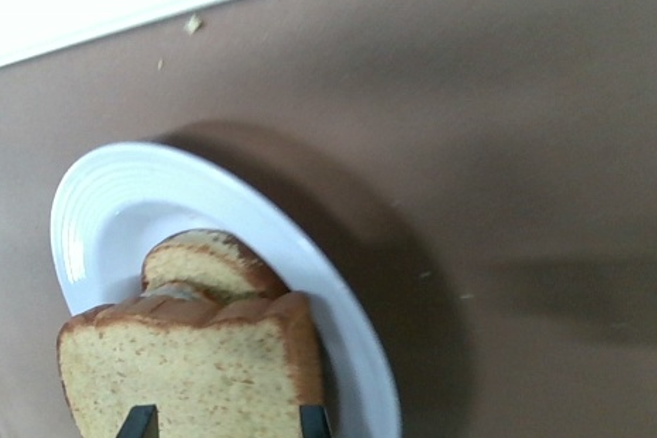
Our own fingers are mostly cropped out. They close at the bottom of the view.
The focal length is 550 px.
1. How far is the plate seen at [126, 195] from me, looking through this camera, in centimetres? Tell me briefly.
Depth: 25.7 cm.
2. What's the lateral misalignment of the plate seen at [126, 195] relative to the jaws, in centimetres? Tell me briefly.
About 5.2 cm to the left, I think.
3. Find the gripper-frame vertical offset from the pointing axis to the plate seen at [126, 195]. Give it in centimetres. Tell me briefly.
6.6 cm up.
